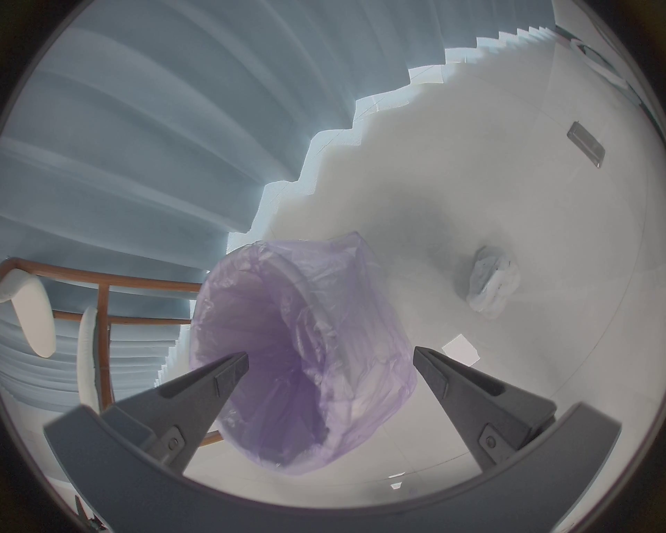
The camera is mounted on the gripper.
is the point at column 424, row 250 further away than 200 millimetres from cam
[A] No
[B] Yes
B
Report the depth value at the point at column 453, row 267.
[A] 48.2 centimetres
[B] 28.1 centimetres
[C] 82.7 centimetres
B
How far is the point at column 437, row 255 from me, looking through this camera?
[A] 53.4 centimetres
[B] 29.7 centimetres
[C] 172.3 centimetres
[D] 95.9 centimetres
B
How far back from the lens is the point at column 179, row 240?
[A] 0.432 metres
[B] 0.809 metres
A
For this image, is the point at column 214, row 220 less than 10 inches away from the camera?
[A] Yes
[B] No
B
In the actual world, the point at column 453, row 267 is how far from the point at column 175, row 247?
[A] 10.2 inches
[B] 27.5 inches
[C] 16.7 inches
B
